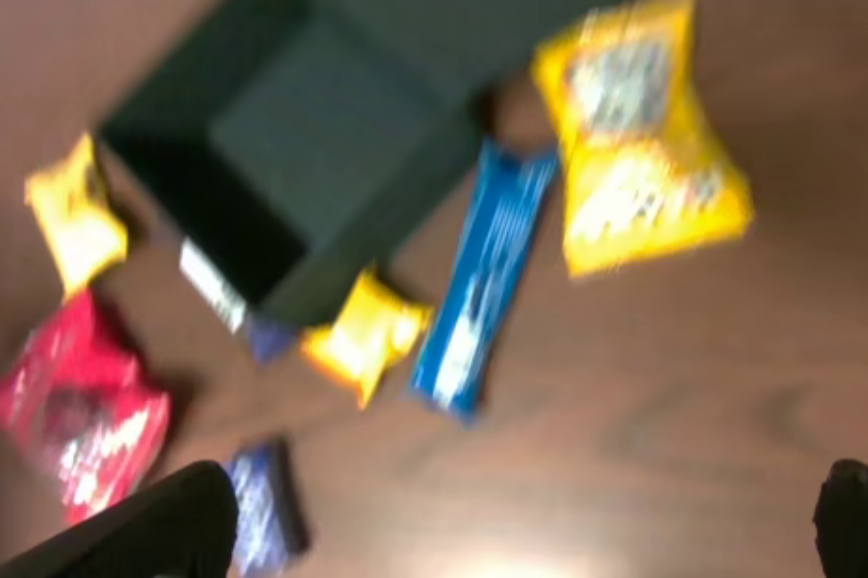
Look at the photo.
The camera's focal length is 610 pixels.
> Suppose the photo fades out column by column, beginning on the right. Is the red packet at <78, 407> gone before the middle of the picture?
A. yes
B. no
B.
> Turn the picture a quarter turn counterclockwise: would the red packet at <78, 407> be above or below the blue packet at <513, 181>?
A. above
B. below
B.
